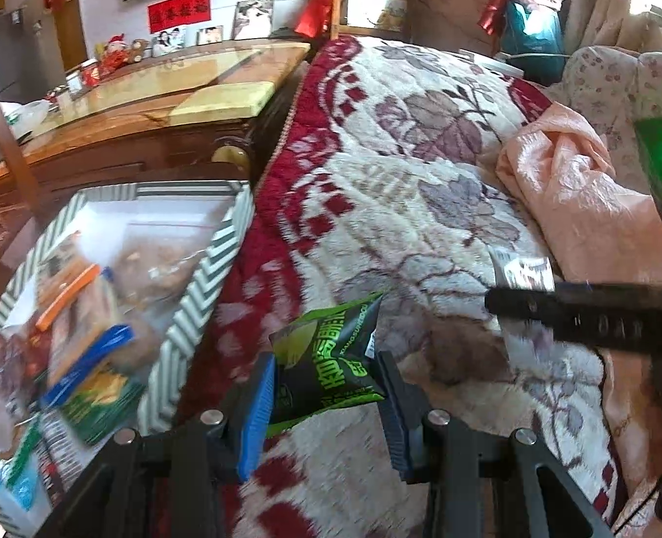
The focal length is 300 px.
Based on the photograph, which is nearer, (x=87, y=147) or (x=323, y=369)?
(x=323, y=369)

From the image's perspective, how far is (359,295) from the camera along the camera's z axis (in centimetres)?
22.0

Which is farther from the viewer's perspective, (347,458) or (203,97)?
(203,97)

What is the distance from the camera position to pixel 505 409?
16.6 centimetres

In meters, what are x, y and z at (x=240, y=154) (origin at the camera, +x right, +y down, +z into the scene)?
(-0.168, -0.217, 0.521)

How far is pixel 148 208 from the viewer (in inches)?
10.08

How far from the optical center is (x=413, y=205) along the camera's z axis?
29.5 centimetres

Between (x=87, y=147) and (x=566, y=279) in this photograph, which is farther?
(x=87, y=147)

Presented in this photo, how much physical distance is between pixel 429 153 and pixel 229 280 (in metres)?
0.332

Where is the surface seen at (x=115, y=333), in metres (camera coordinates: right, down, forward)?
(-0.109, 0.031, 0.121)

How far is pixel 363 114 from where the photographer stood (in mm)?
401

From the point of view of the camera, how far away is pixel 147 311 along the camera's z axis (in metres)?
0.164

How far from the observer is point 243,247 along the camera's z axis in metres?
0.265

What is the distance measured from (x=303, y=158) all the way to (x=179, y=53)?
1658 mm

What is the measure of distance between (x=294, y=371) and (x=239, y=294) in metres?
0.141

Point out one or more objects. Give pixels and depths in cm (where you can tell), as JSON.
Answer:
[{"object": "striped box", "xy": [196, 298], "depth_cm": 16.7}, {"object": "floral cushion", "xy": [622, 78]}, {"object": "peach cloth", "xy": [582, 200]}, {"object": "floral blanket", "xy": [406, 181], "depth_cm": 32.6}, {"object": "white packet", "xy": [521, 271], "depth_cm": 16.3}]

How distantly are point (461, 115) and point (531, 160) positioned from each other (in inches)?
4.99

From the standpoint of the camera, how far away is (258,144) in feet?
1.776
